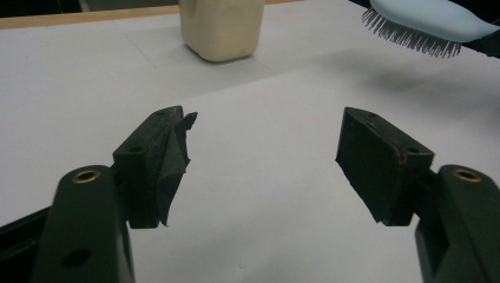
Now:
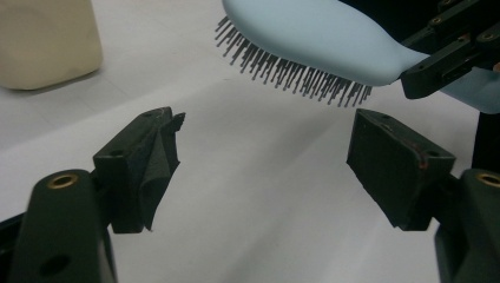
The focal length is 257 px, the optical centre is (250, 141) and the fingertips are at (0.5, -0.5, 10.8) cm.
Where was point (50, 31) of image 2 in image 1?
[241, 22]
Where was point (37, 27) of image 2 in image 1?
[236, 19]
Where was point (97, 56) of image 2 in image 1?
[257, 43]
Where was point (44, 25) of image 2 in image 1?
[239, 17]
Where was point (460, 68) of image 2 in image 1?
out of view
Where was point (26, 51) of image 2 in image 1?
[226, 33]
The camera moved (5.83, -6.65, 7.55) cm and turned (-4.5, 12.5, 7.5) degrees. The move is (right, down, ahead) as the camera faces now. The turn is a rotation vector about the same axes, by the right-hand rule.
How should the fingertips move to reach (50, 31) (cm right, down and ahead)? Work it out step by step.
Match in image 1: (241, 22)
Lens distortion: small
Without the rotation = (241, 22) rotated by (4.5, -12.5, -7.5) degrees = (164, -3)
Shift in x = 164 - 50 = 114 px
Pixels from centre = 164 - 250 = -86 px
Depth = (focal length · move right - pixels from centre · move ahead) / shift = (257 · 5.83 - (-86) · 7.55) / 114 = (1498.31 - (-649.3)) / 114 = 2147.61 / 114 = 18.8 cm
Right of the camera ≈ -14.8 cm
Down from the camera ≈ -8.2 cm
Offset = (right, down, depth) - fingertips = (-14.8, -8.2, 18.8) - (0.5, -0.5, 10.8) = (-15.3, -7.7, 8.0) cm
Between the fingers? no
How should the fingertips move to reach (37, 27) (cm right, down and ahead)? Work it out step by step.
Match in image 1: (236, 19)
Lens distortion: small
Without the rotation = (236, 19) rotated by (4.5, -12.5, -7.5) degrees = (157, -6)
Shift in x = 157 - 37 = 120 px
Pixels from centre = 157 - 250 = -93 px
Depth = (focal length · move right - pixels from centre · move ahead) / shift = (257 · 5.83 - (-93) · 7.55) / 120 = (1498.31 - (-702.15)) / 120 = 2200.46 / 120 = 18.3 cm
Right of the camera ≈ -15.3 cm
Down from the camera ≈ -8.2 cm
Offset = (right, down, depth) - fingertips = (-15.3, -8.2, 18.3) - (0.5, -0.5, 10.8) = (-15.8, -7.7, 7.5) cm
Between the fingers? no
